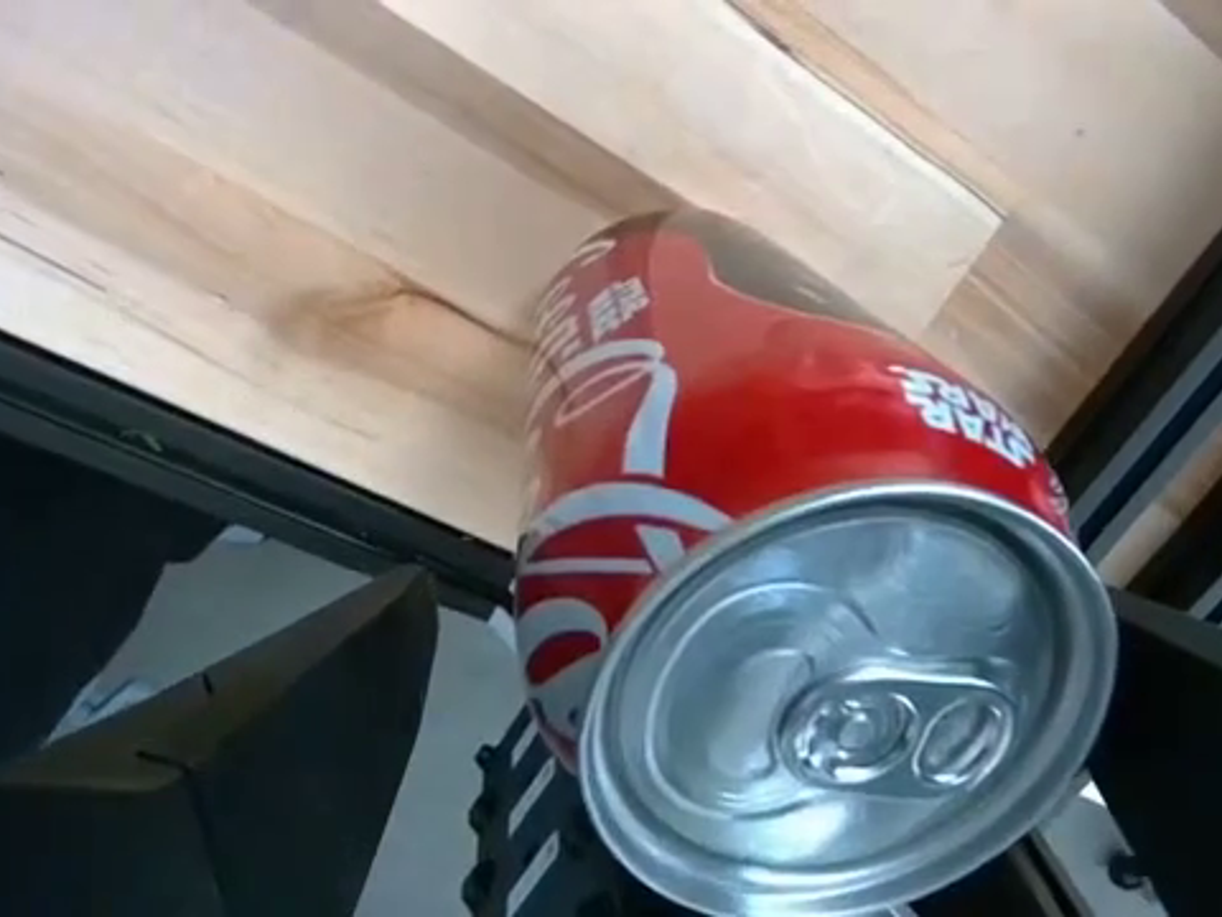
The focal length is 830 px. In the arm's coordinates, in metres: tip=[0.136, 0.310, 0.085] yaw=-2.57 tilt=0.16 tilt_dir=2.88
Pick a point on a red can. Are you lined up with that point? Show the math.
Red can: at (790, 612)
Spot straight below the gripper: (757, 598)
Gap right in the image ≈ -0.004 m
Gap up in the image ≈ 0.020 m
Image right, in the arm's axes = (cos(yaw), sin(yaw)) = (cos(-2.57), sin(-2.57)) = (-0.841, -0.541)
Image up, in the arm's axes = (-sin(yaw), cos(yaw)) = (0.541, -0.841)
Move = gap right × image right + gap up × image up = -0.004 × (-0.841, -0.541) + 0.020 × (0.541, -0.841) = (0.014, -0.015) m
Goal = tip + move = (0.136, 0.310) + (0.014, -0.015) = (0.150, 0.295) m
Length of the move = √(0.014² + (-0.015)²) = 0.021 m
Lined up (within 0.02 m)? 0.021 ≥ 0.02, so no
